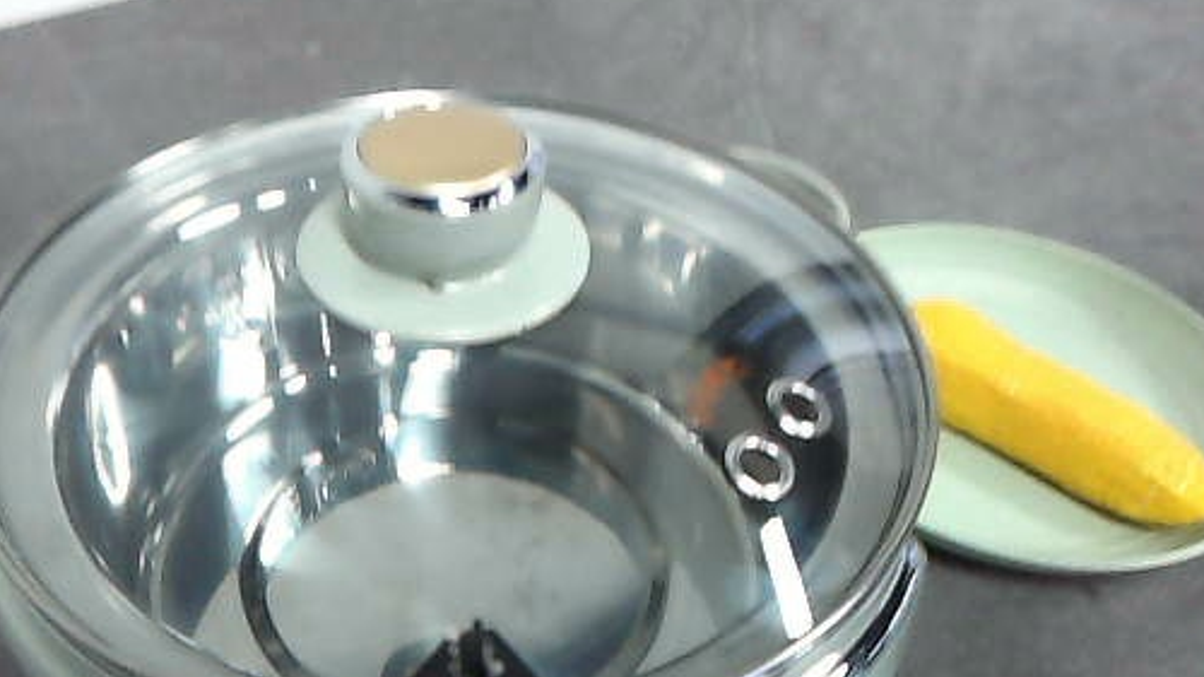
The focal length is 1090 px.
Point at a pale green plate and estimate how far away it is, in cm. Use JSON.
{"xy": [1077, 307], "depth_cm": 49.7}
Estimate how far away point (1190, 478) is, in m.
0.39
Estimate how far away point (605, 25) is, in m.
0.72
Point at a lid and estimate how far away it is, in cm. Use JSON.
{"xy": [239, 499], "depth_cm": 34.3}
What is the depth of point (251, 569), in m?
0.34
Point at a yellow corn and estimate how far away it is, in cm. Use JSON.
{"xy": [1010, 396], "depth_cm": 42.1}
